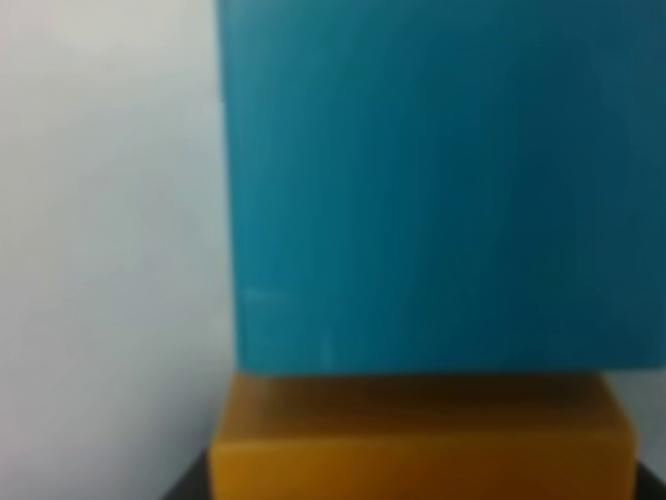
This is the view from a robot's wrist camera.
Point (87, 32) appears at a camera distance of 4 inches.
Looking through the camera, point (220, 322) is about 5 inches away.
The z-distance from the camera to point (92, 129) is 5 inches.
